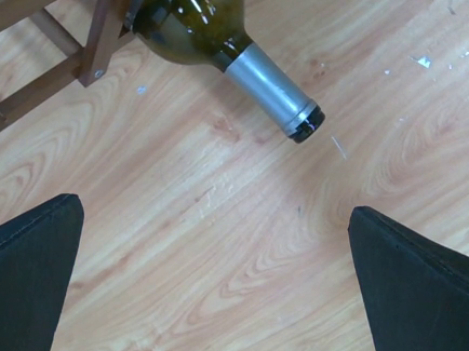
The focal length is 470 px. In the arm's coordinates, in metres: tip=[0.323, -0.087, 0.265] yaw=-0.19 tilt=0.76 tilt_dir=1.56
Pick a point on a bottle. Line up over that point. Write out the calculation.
Bottle: pixel (186, 19)
Spot straight below the gripper: (268, 138)
Offset right in the picture ≈ -0.045 m
Offset up in the picture ≈ 0.081 m
Picture right, in the arm's axes = (cos(yaw), sin(yaw)) = (cos(-0.19), sin(-0.19)) = (0.982, -0.189)
Picture up, in the arm's axes = (-sin(yaw), cos(yaw)) = (0.189, 0.982)
Move = offset right × picture right + offset up × picture up = -0.045 × (0.982, -0.189) + 0.081 × (0.189, 0.982) = (-0.029, 0.088) m
Target = tip + move = (0.323, -0.087) + (-0.029, 0.088) = (0.294, 0.001) m
Length of the move = √((-0.029)² + 0.088²) = 0.093 m
Lined up already (within 0.02 m)? 0.093 ≥ 0.02, so no
